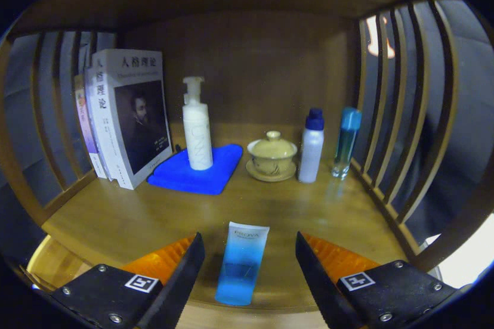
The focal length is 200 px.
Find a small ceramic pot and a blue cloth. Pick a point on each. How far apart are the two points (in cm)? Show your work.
Small ceramic pot: pixel (272, 151), depth ≈ 29.2 cm
Blue cloth: pixel (174, 176), depth ≈ 29.7 cm
Difference across the image ≈ 16.1 cm
Depth difference = 29.7 - 29.2 = 0.5 cm
Straight-line distance = sqrt(difference across the image^2 + depth difference^2) = sqrt(16.1^2 + 0.5^2) = 16.1 cm
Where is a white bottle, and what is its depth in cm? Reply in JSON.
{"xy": [315, 121], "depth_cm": 26.7}
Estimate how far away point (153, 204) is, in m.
0.258
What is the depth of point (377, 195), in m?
0.244
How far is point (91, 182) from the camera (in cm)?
29.3
